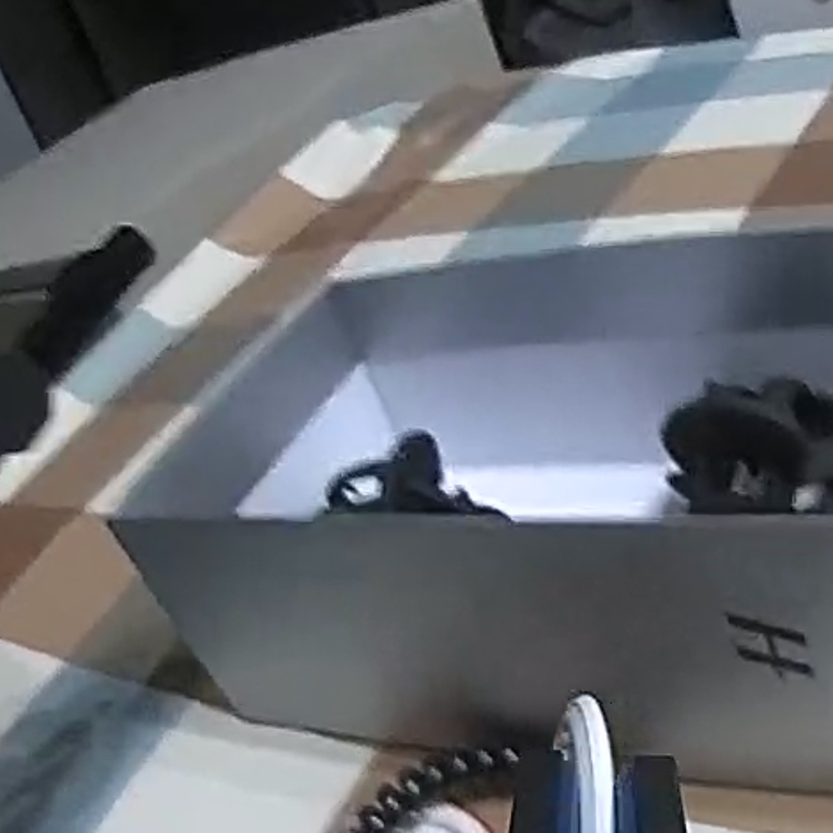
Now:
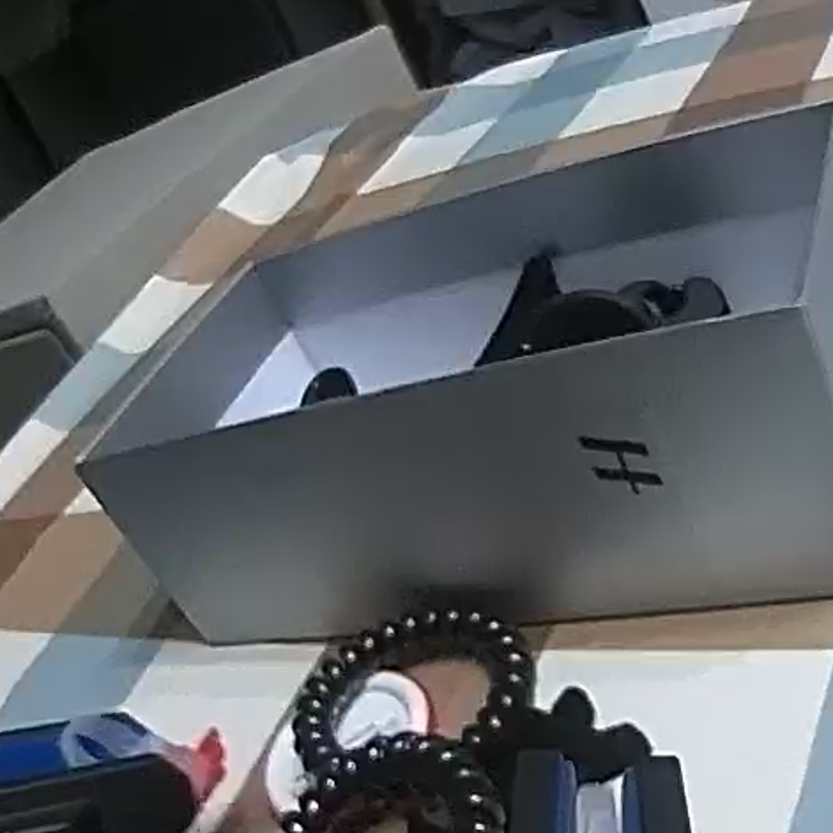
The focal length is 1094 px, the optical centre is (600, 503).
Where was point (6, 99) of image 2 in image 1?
[68, 15]
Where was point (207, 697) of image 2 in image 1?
[237, 788]
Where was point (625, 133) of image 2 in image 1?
[735, 162]
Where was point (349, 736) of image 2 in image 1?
out of view
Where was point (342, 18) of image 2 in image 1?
out of view
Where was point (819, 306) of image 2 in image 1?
out of view
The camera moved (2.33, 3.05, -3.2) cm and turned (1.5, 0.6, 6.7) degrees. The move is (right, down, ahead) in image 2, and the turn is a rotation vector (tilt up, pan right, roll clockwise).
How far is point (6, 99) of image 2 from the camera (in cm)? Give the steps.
Same point in image 1: (68, 15)
Lens distortion: too large to triangulate
Depth ≈ 229.0 cm
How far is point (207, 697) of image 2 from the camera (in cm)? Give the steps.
Same point in image 1: (237, 788)
Lens distortion: too large to triangulate
Depth ≈ 26.2 cm
